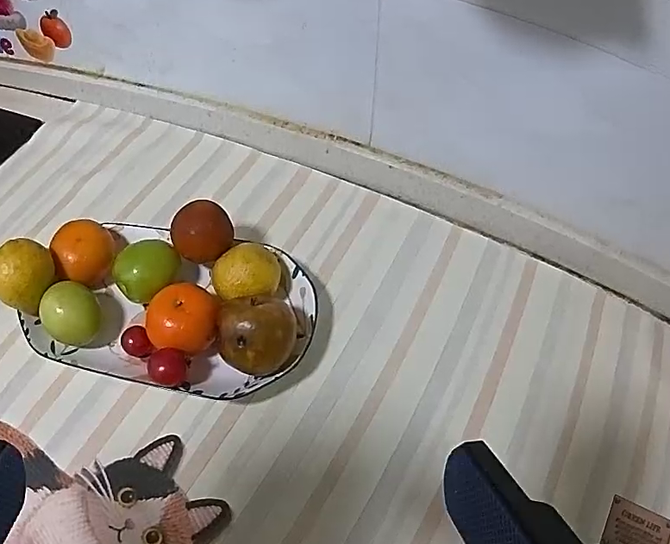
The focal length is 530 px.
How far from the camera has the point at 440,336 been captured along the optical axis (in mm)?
470

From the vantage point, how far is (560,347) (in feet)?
1.539

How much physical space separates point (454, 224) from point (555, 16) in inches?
9.87

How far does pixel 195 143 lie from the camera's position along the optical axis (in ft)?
2.014

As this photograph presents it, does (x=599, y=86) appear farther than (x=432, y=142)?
No

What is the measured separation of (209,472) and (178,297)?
142mm

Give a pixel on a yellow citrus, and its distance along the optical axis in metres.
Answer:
(19, 272), 0.392 metres

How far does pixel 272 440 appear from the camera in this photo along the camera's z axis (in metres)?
0.404

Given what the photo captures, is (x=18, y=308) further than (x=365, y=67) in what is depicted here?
No

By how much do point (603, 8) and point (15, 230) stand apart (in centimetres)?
61.7

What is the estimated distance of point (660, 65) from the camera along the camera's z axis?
0.338 meters

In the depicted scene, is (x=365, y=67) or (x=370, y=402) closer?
(x=370, y=402)

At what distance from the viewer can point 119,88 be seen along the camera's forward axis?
62.4 centimetres

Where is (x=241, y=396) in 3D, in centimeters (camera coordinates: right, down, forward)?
(-7.0, 9.5, 39.6)

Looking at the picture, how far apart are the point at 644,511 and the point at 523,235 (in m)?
0.291

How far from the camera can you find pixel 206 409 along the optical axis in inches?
16.38

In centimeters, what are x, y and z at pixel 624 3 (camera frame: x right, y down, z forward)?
(22.5, -19.7, 31.9)

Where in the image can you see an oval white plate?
[305, 311]

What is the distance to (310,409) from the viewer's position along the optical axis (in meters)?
0.422
